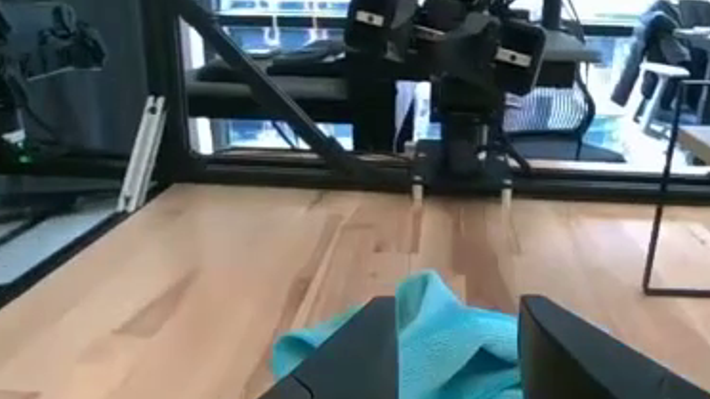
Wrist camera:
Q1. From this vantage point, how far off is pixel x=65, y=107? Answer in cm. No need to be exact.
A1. 317 cm

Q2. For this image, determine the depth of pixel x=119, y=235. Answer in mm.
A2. 639 mm

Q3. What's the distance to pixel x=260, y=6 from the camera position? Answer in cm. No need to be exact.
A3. 357 cm

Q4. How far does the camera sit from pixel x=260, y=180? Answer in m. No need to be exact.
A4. 0.80 m

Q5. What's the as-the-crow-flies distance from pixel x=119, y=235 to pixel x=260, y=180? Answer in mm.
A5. 205 mm

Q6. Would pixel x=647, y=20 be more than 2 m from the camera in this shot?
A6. yep

